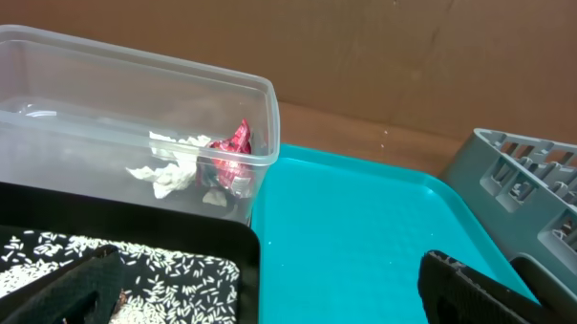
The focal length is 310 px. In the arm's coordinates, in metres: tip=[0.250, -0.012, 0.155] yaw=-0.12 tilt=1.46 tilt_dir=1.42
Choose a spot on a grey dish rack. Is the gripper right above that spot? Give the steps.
Grey dish rack: pixel (510, 172)
Spot straight below the gripper: below the picture
Offset right in the picture ≈ 0.344 m
Offset up in the picture ≈ 0.265 m
Picture right, in the arm's axes = (cos(yaw), sin(yaw)) = (cos(-0.12), sin(-0.12)) = (0.993, -0.120)
Picture up, in the arm's axes = (-sin(yaw), cos(yaw)) = (0.120, 0.993)
Move = offset right × picture right + offset up × picture up = 0.344 × (0.993, -0.120) + 0.265 × (0.120, 0.993) = (0.373, 0.222) m
New position = tip + move = (0.250, -0.012) + (0.373, 0.222) = (0.623, 0.210) m
Length of the move = √(0.373² + 0.222²) = 0.434 m
Lined up (within 0.02 m)? 0.434 ≥ 0.02, so no
